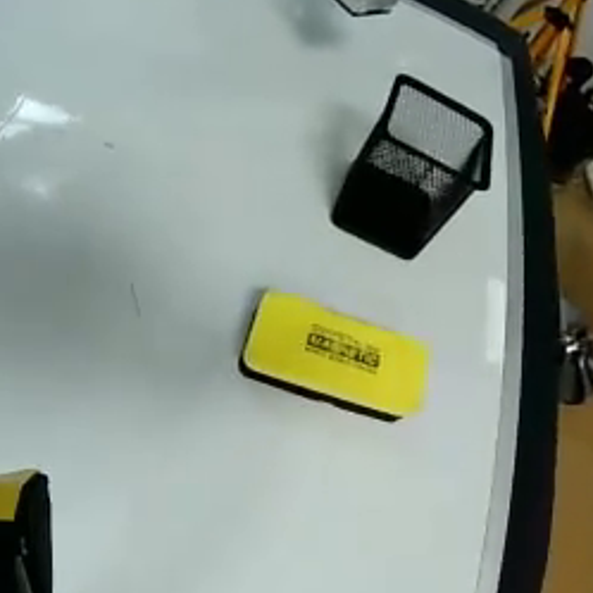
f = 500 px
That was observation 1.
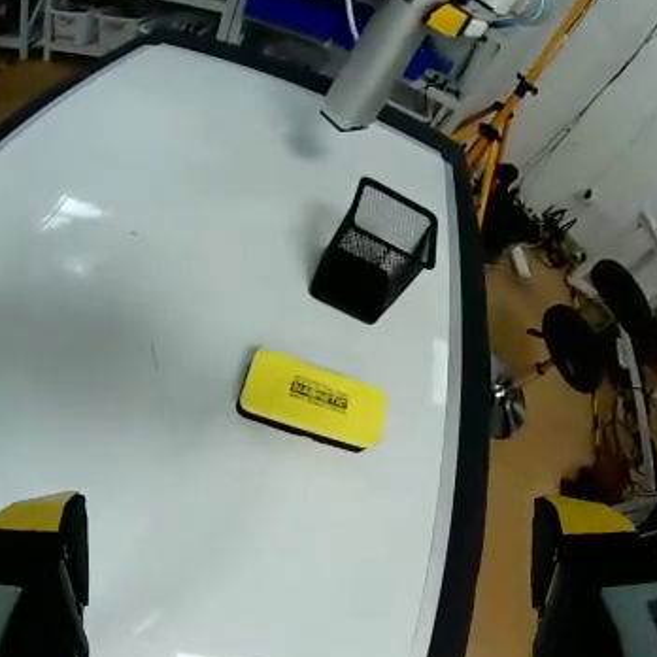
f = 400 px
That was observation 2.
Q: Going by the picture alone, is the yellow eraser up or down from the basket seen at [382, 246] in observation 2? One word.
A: Down.
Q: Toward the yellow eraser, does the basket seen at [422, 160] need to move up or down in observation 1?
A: Down.
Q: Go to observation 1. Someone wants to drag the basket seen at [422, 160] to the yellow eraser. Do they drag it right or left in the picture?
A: Left.
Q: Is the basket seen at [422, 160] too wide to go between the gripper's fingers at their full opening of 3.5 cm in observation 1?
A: Yes.
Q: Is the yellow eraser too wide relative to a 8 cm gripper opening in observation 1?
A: No.
